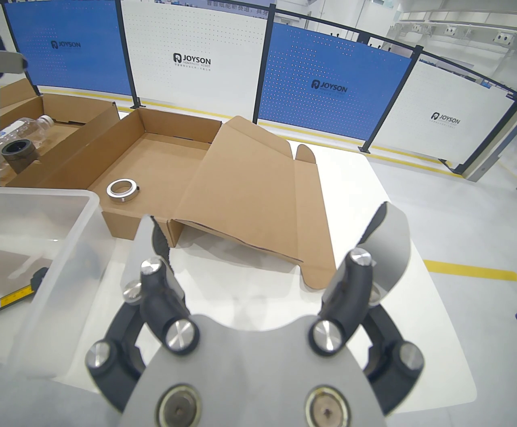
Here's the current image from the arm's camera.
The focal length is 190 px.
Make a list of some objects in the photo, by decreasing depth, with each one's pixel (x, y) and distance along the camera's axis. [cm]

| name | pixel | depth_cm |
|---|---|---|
| open cardboard box | [78, 121] | 46.9 |
| open cardboard box | [238, 180] | 35.4 |
| silver metal ring | [112, 189] | 34.5 |

